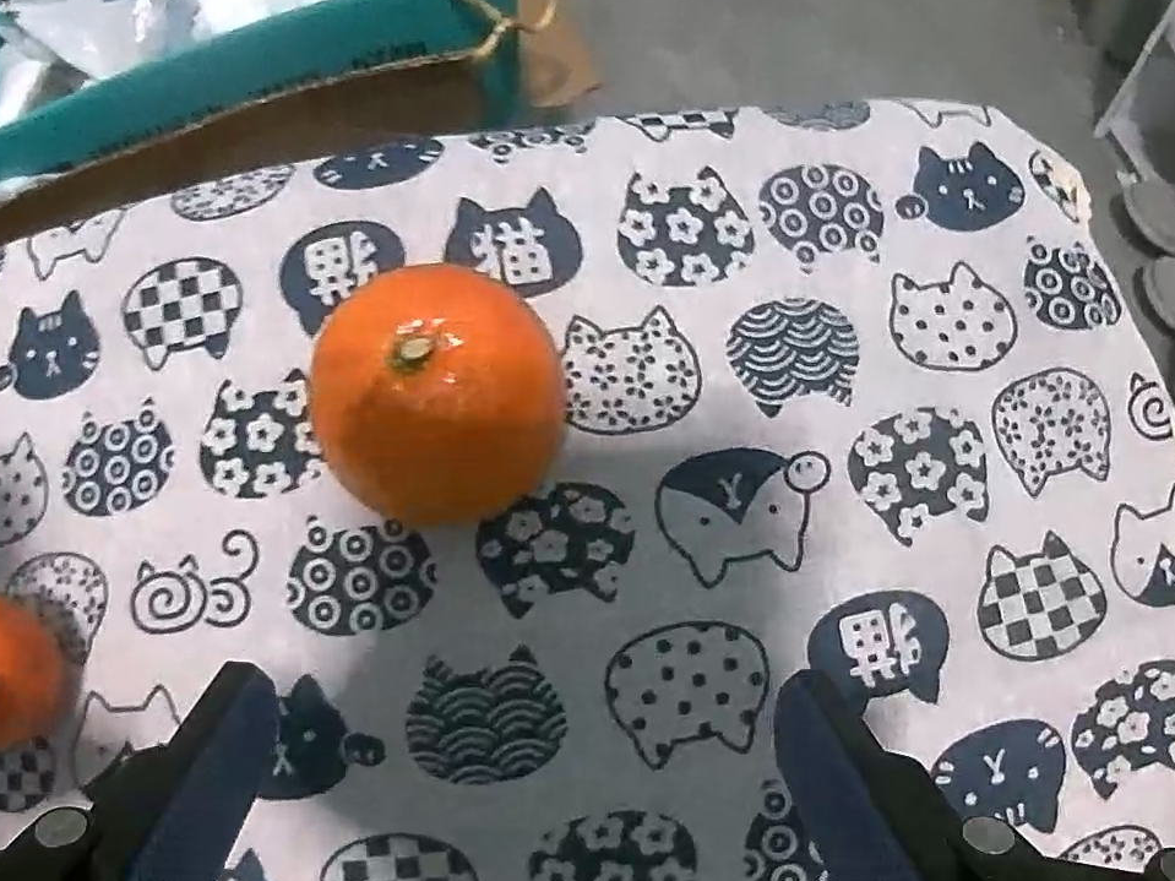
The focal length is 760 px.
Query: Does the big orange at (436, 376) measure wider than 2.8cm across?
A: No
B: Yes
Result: B
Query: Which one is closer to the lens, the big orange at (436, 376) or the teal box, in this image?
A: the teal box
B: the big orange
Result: B
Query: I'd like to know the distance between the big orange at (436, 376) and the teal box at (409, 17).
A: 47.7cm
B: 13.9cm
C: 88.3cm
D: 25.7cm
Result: D
